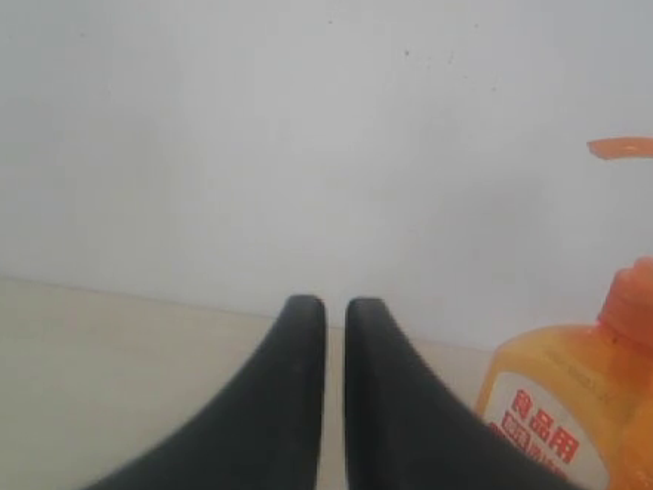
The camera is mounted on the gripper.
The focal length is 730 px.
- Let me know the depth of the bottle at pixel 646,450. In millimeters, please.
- 253 millimeters
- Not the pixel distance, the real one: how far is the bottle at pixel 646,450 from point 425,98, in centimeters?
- 46.4 centimeters
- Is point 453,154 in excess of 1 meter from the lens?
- No
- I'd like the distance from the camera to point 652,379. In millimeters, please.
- 262 millimeters
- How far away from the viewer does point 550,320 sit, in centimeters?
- 76.6 centimeters
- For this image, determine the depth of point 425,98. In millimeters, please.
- 668 millimeters
